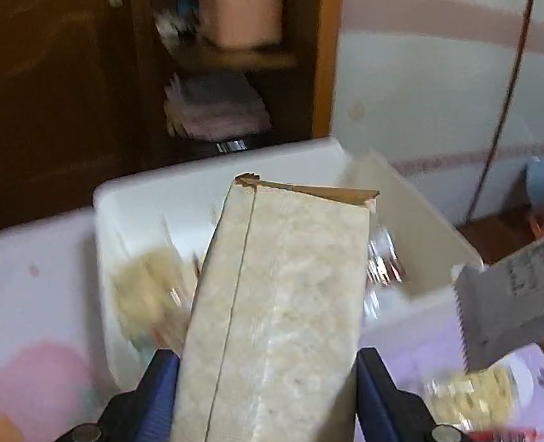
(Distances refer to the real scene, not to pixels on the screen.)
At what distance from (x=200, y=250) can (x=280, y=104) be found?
0.78m

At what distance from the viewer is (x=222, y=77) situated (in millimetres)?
1331

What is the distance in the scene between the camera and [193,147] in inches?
46.26

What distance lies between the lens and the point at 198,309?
4.68 inches

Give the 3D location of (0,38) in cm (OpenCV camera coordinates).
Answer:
(-93.0, -66.8, 103.7)

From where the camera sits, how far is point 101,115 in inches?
54.34

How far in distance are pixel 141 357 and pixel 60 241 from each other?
23.8 centimetres

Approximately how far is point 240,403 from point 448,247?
0.31 metres

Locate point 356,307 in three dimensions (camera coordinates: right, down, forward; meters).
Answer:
(0.027, 0.027, 0.122)

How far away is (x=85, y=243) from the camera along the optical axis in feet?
1.50

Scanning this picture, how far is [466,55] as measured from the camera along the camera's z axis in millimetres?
1030

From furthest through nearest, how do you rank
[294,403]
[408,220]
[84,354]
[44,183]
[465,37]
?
[44,183] > [465,37] > [408,220] > [84,354] > [294,403]

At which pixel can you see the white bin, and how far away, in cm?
(398, 203), 42.4 cm

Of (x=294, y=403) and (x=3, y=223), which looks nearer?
(x=294, y=403)

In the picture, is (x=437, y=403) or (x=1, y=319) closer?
(x=437, y=403)

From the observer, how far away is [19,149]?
1307 millimetres

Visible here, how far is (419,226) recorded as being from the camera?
0.40m

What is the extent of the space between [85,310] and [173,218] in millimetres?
144

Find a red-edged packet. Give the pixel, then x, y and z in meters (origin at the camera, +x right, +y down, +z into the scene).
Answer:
[508,441], at (0.202, 0.178, 0.251)
